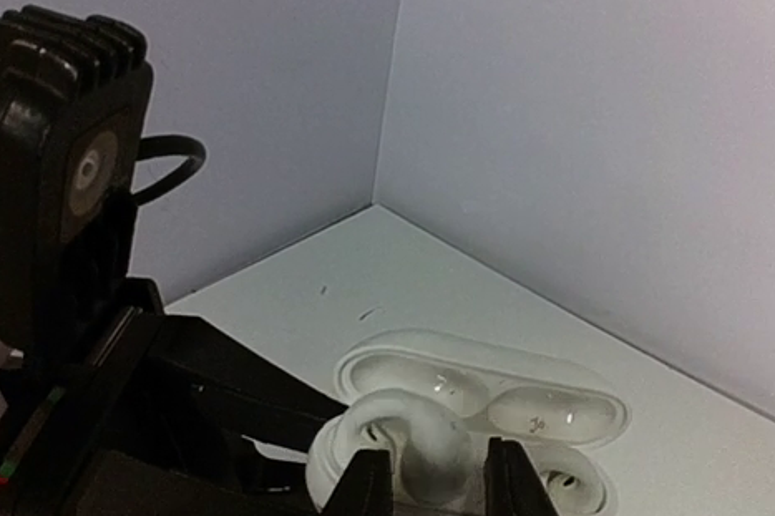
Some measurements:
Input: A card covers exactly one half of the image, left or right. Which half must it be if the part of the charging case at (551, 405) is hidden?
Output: right
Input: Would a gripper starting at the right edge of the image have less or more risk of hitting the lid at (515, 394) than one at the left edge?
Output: more
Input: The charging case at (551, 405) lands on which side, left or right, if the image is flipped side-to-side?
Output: left
